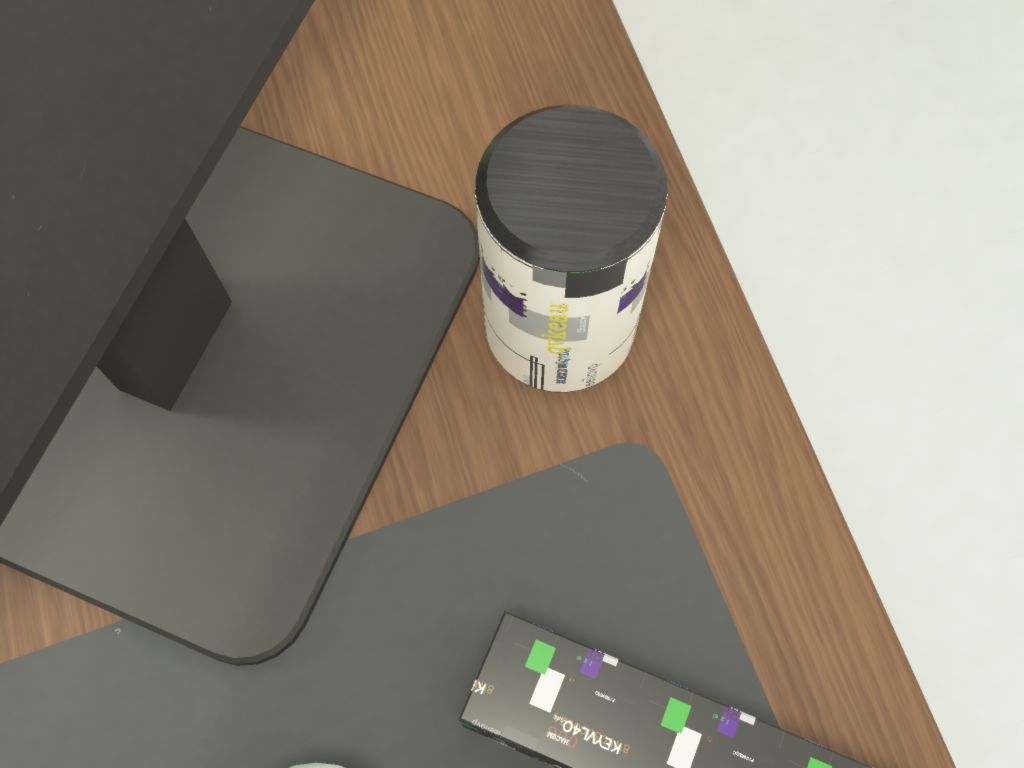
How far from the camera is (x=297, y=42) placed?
550mm

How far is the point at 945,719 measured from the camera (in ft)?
3.603

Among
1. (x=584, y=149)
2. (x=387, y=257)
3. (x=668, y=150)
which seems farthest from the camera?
(x=668, y=150)

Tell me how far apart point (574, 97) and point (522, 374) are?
0.497ft

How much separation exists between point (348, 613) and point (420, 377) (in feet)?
0.335

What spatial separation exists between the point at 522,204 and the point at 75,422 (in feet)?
0.723

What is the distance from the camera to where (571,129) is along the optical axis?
15.25 inches

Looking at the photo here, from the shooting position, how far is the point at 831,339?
124.5 centimetres

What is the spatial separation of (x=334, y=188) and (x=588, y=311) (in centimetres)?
16.2

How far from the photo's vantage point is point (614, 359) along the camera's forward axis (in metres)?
0.465

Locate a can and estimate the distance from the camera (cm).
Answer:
(566,242), 37.1 cm

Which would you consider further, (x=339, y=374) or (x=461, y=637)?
(x=339, y=374)

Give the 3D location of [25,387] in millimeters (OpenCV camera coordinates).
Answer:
(-148, 1, 341)

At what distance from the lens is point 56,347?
1.146ft

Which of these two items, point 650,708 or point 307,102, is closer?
point 650,708

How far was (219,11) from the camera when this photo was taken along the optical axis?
36.7 cm

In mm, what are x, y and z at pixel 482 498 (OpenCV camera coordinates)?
(-12, 48, 464)

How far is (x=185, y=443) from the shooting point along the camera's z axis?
0.463m
